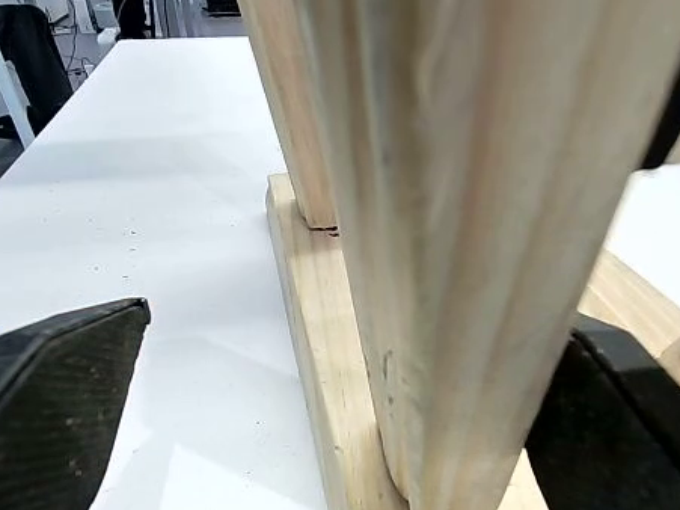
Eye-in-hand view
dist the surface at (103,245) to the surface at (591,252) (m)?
0.246
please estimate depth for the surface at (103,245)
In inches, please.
9.6
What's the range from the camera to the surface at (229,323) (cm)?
19.5
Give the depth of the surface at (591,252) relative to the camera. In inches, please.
2.3
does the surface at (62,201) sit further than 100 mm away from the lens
yep
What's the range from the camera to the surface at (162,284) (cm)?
21.8
